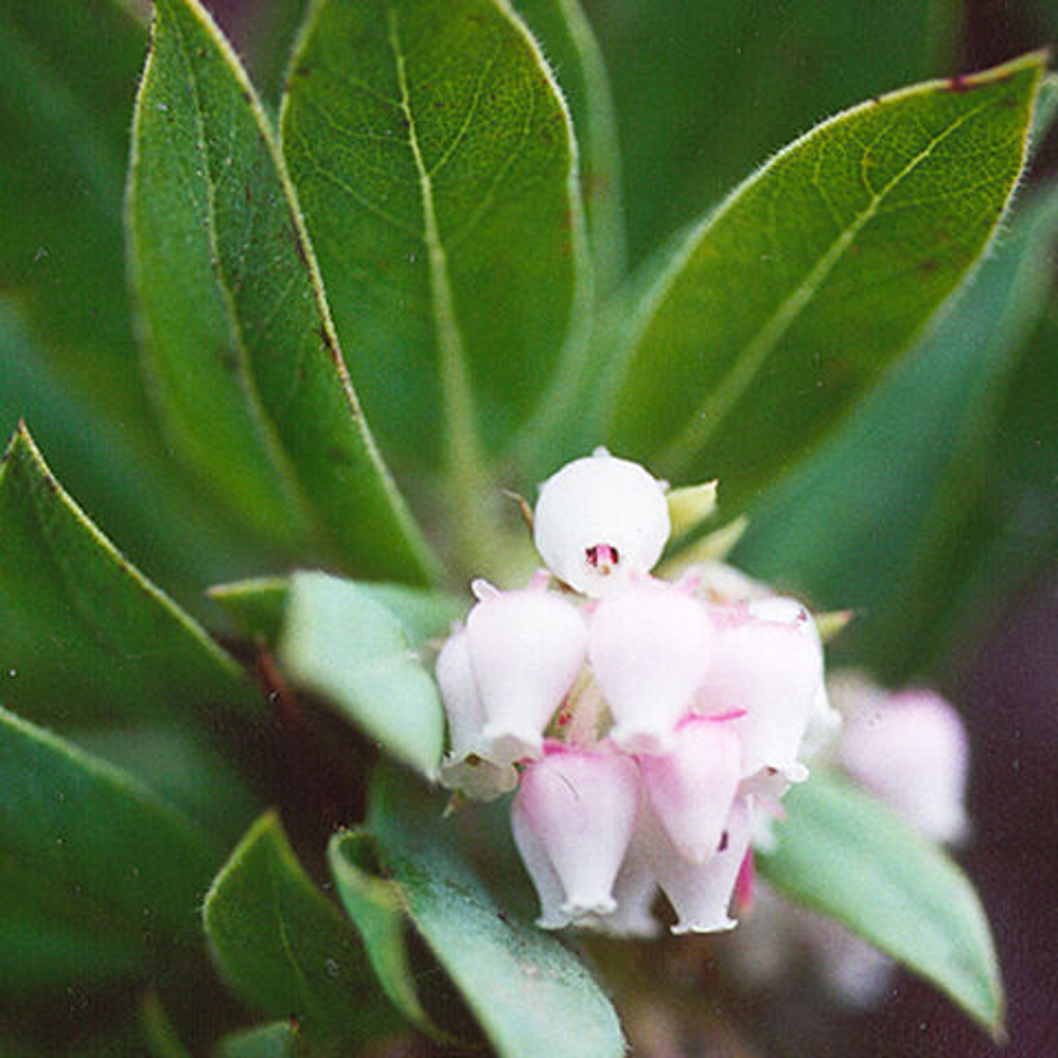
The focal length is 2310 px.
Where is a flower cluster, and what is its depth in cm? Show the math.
Pixel: (627, 710)
Endpoints: (587, 459), (675, 931)
Span in the image = √((675 - 587)² + (931 - 459)²) = 480 px
True span ≈ 2.0 cm
Distance from the camera = focal length × true span / span in the image = 2310 × 2.0 / 480 = 9.6 cm
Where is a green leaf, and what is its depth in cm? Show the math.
Pixel: (821, 276)
Endpoints: (640, 457), (1037, 56)
Span in the image = √((1037 - 640)² + (457 - 56)²) = 564 px
True span ≈ 2.7 cm
Distance from the camera = focal length × true span / span in the image = 2310 × 2.7 / 564 = 11.1 cm
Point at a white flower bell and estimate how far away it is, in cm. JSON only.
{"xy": [576, 827], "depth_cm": 9.4}
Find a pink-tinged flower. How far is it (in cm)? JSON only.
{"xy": [649, 660], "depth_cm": 9.2}
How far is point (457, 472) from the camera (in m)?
0.126
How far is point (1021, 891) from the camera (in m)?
0.130
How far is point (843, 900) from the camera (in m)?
0.112
